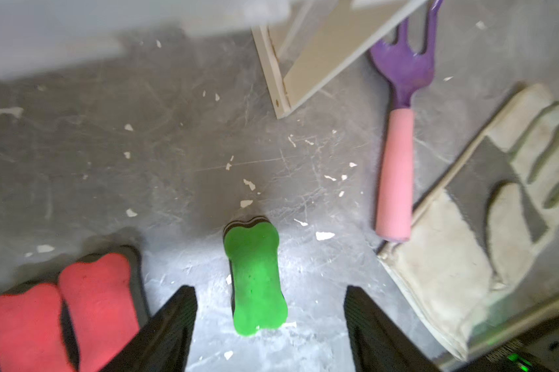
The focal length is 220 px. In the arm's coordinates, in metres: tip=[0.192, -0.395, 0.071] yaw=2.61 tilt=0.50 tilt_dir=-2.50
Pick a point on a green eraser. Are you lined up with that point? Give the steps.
Green eraser: pixel (250, 242)
Going straight down, the gripper lands at: (249, 251)
Gap right in the image ~ 0.001 m
Gap up in the image ~ 0.005 m
Image right, in the arm's axes = (cos(yaw), sin(yaw)) = (cos(2.61), sin(2.61)) = (-0.862, 0.507)
Image up, in the arm's axes = (-sin(yaw), cos(yaw)) = (-0.507, -0.862)
Move = gap right * image right + gap up * image up = 0.001 * (-0.862, 0.507) + 0.005 * (-0.507, -0.862) = (-0.003, -0.004) m
New position = tip + move = (0.192, -0.395) + (-0.003, -0.004) = (0.189, -0.399) m
Length of the move = sqrt((-0.003)**2 + (-0.004)**2) = 0.005 m
Lined up (within 0.02 m)? 0.005 < 0.02, so yes
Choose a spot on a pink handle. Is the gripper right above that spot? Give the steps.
Pink handle: pixel (393, 223)
Going straight down, the gripper lands at: (249, 251)
Gap right in the image ~ 0.117 m
Gap up in the image ~ 0.012 m
Image right, in the arm's axes = (cos(yaw), sin(yaw)) = (cos(2.61), sin(2.61)) = (-0.862, 0.507)
Image up, in the arm's axes = (-sin(yaw), cos(yaw)) = (-0.507, -0.862)
Move = gap right * image right + gap up * image up = 0.117 * (-0.862, 0.507) + 0.012 * (-0.507, -0.862) = (-0.107, 0.049) m
New position = tip + move = (0.192, -0.395) + (-0.107, 0.049) = (0.085, -0.346) m
Length of the move = sqrt((-0.107)**2 + 0.049**2) = 0.118 m
Lined up (within 0.02 m)? 0.118 >= 0.02, so no
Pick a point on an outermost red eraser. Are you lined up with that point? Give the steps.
Outermost red eraser: pixel (93, 283)
Going straight down, the gripper lands at: (249, 251)
Gap right in the image ~ -0.096 m
Gap up in the image ~ -0.011 m
Image right, in the arm's axes = (cos(yaw), sin(yaw)) = (cos(2.61), sin(2.61)) = (-0.862, 0.507)
Image up, in the arm's axes = (-sin(yaw), cos(yaw)) = (-0.507, -0.862)
Move = gap right * image right + gap up * image up = -0.096 * (-0.862, 0.507) + (-0.011) * (-0.507, -0.862) = (0.088, -0.039) m
New position = tip + move = (0.192, -0.395) + (0.088, -0.039) = (0.280, -0.434) m
Length of the move = sqrt(0.088**2 + (-0.039)**2) = 0.096 m
Lined up (within 0.02 m)? 0.096 >= 0.02, so no
